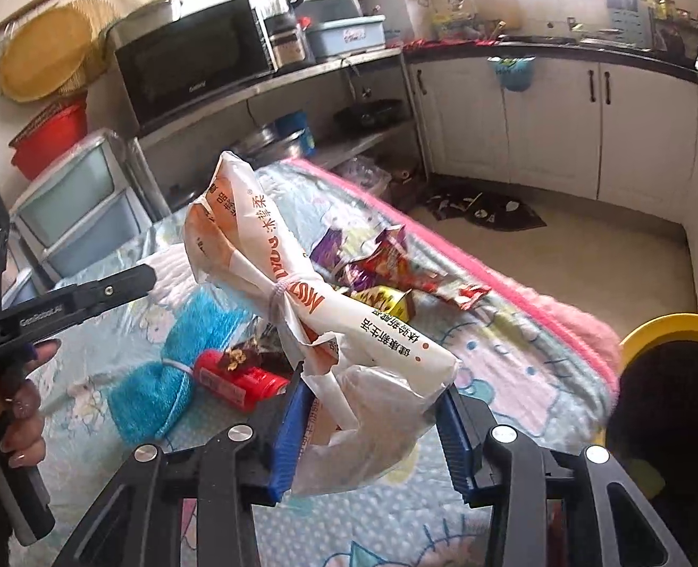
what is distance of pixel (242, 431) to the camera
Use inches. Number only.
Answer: 3.0
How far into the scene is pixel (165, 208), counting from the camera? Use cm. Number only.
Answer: 76.2
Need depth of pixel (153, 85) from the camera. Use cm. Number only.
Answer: 62.0
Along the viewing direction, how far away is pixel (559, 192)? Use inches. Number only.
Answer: 45.1
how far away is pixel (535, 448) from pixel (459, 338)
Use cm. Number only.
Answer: 16.0
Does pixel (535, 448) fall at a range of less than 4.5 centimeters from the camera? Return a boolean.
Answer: False
